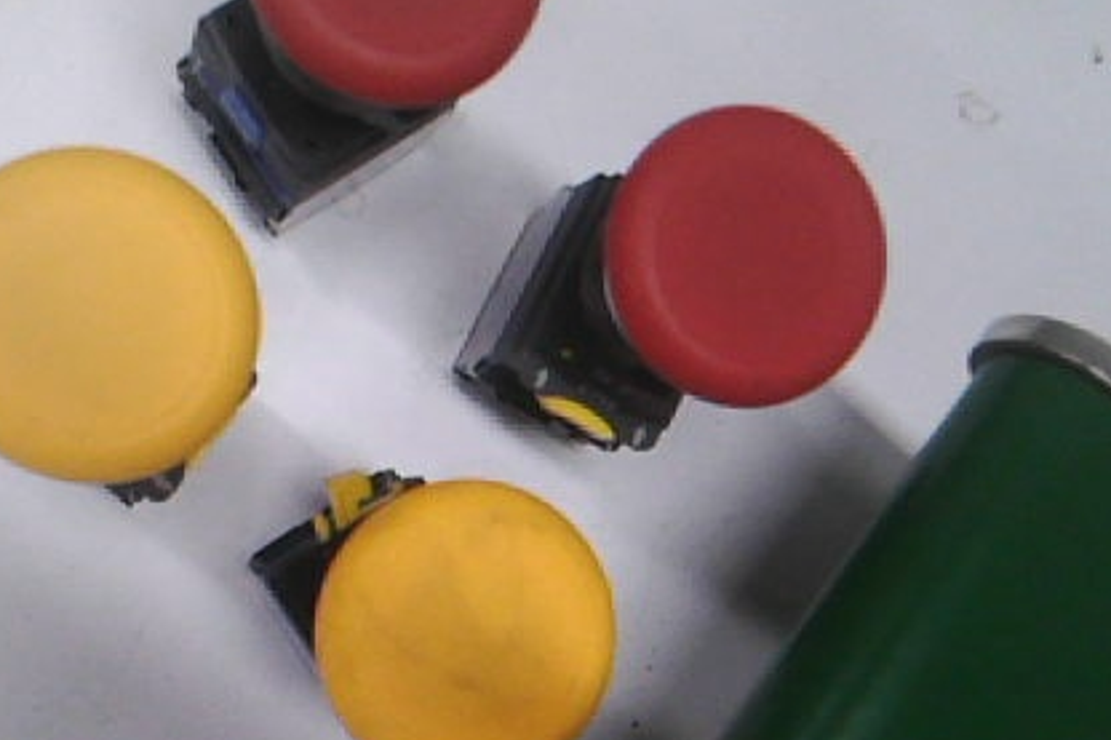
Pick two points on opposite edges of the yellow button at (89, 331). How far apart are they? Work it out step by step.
True span ~ 3.8 cm
Edge pixels: (89, 150), (89, 479)
Apparent span = 479 - 150 = 329 px
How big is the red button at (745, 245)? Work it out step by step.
True span ~ 3.8 cm
Edge pixels: (745, 108), (745, 404)
Apparent span = 404 - 108 = 296 px
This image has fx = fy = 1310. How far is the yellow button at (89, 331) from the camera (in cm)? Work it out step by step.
Distance from the camera = focal length * true span / apparent span = 1310 * 3.8 / 329 = 15.1 cm
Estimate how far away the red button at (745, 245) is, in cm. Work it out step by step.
Distance from the camera = focal length * true span / apparent span = 1310 * 3.8 / 296 = 16.8 cm
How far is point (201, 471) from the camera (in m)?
0.23
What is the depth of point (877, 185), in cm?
25.7
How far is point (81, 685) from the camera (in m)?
0.23
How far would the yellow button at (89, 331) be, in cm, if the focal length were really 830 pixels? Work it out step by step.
Distance from the camera = focal length * true span / apparent span = 830 * 3.8 / 329 = 9.6 cm
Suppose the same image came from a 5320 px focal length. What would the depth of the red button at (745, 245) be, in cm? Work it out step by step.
Distance from the camera = focal length * true span / apparent span = 5320 * 3.8 / 296 = 68.3 cm
